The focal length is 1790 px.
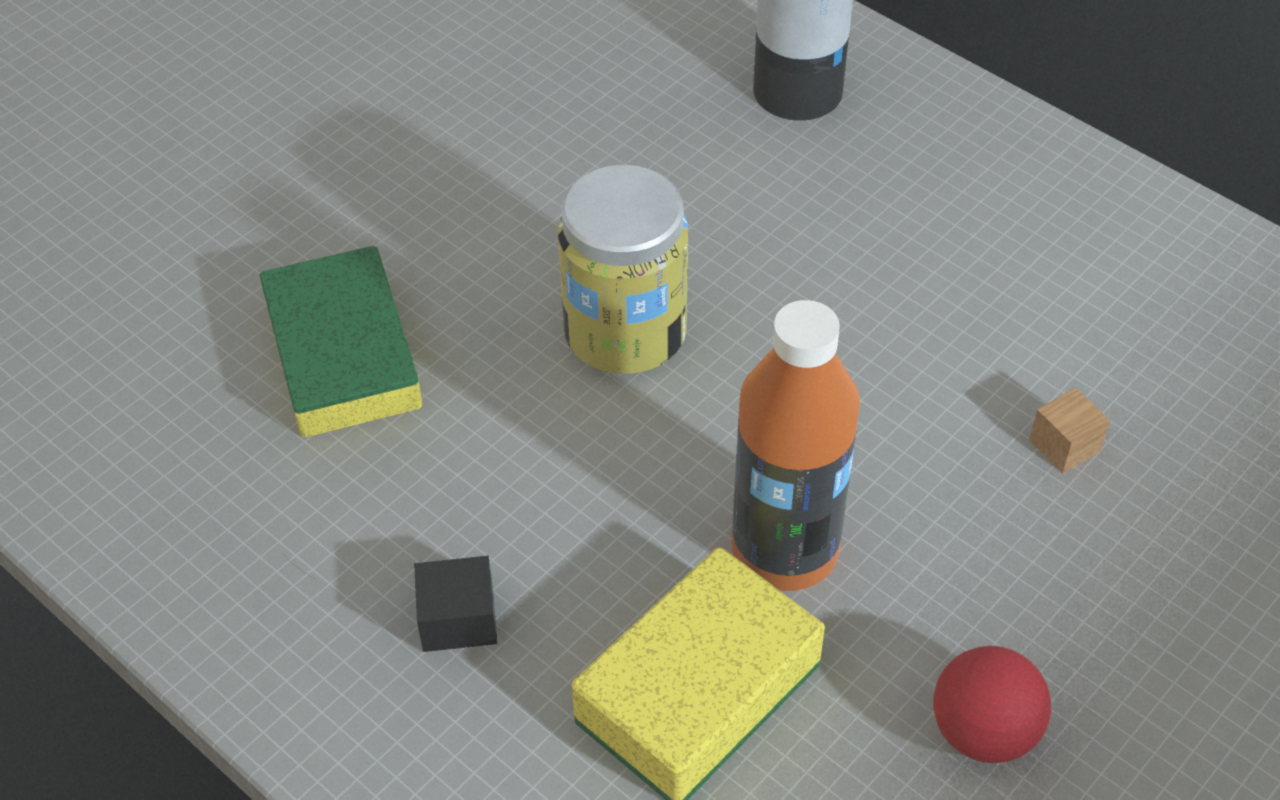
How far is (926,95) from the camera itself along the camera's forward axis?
3.906 ft

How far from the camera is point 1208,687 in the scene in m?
0.91

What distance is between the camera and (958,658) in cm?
87.2

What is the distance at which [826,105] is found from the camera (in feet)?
3.85

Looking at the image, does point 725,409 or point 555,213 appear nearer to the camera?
point 725,409

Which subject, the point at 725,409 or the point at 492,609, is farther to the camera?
the point at 725,409

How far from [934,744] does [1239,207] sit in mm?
438

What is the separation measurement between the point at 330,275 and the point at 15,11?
379mm

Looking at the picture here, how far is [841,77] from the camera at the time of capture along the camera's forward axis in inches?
45.97

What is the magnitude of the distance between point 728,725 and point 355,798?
18.7 cm

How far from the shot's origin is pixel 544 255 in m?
1.10

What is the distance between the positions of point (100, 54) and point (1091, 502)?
72.4 centimetres

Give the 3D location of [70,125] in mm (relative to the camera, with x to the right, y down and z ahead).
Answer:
(-376, -181, 1180)

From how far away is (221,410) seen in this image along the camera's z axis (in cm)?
102.9

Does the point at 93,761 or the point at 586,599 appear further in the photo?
the point at 93,761

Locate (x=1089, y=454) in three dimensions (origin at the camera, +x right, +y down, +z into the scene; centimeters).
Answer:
(25.1, 3.0, 99.9)

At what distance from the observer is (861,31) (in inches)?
48.49

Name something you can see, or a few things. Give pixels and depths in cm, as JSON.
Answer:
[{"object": "block", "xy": [1069, 430], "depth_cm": 97.9}, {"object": "sponge", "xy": [697, 675], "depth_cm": 87.4}]
